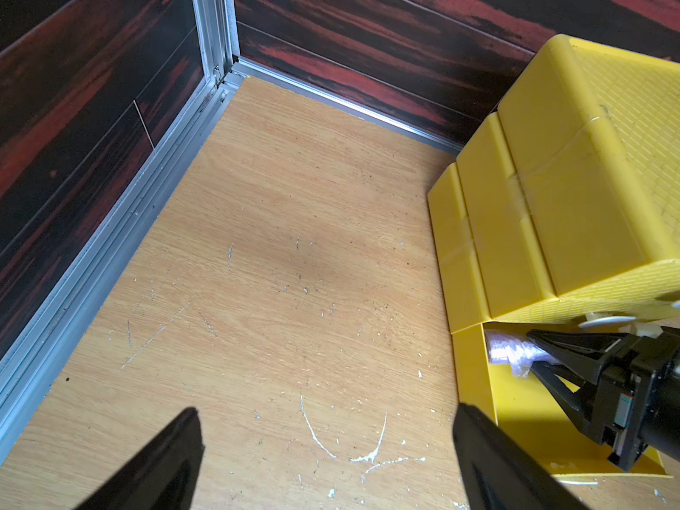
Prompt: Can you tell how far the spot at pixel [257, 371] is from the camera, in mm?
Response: Depth: 302 mm.

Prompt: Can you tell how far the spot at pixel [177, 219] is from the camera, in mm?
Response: Depth: 347 mm.

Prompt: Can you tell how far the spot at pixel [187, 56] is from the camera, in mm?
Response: Depth: 411 mm.

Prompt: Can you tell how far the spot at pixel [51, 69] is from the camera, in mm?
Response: Depth: 239 mm.

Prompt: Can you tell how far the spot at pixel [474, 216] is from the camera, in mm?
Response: Depth: 336 mm.

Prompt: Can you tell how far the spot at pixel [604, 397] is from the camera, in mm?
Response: Depth: 236 mm.

